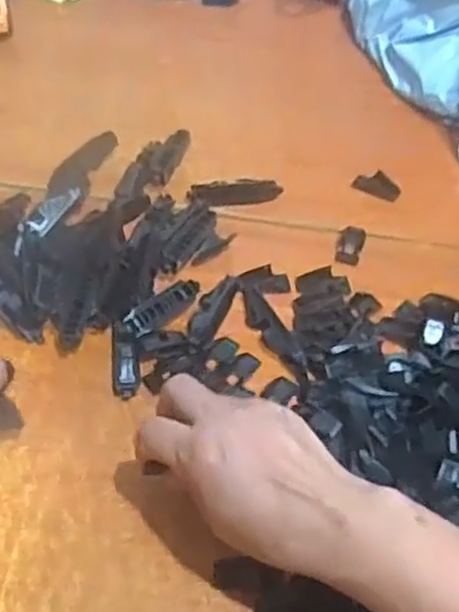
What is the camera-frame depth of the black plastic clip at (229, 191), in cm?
61.6
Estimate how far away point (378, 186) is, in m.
0.631
